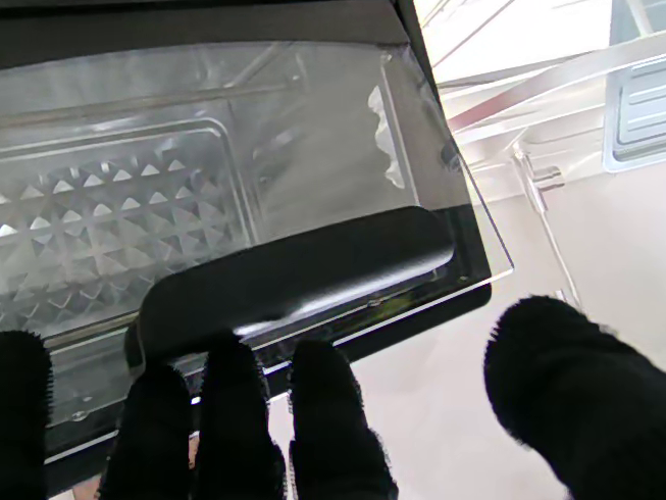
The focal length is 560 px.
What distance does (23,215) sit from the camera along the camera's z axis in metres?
0.189

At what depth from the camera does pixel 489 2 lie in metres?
0.444

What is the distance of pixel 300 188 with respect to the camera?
25.6cm

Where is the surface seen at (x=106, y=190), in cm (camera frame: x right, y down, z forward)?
(-8.8, -2.3, 20.6)

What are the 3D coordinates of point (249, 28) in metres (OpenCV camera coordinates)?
(-0.038, -0.099, 0.245)

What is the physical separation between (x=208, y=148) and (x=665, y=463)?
0.200m

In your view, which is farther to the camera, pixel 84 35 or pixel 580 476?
pixel 84 35

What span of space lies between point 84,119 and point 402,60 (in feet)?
0.533

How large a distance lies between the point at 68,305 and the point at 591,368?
6.89 inches

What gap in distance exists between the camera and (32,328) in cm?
18.8

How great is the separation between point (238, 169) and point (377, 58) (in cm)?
9.8

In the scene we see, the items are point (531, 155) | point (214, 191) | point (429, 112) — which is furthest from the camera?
point (531, 155)

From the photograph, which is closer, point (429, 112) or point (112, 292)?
point (112, 292)

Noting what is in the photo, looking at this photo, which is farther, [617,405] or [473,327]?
[473,327]

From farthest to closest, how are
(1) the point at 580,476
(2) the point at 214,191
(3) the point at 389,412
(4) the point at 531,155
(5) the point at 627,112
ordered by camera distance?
(4) the point at 531,155 > (3) the point at 389,412 > (5) the point at 627,112 > (2) the point at 214,191 > (1) the point at 580,476

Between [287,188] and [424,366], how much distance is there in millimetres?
519

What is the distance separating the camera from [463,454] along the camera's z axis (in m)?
0.731

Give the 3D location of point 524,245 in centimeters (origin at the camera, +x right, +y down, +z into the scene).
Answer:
(26.5, -0.7, 82.5)

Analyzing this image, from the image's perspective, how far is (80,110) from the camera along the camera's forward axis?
0.664ft

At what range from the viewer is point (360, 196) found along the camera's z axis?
275 mm

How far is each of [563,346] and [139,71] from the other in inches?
7.56

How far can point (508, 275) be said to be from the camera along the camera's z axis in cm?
80.9

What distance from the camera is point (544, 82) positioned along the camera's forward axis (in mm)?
290
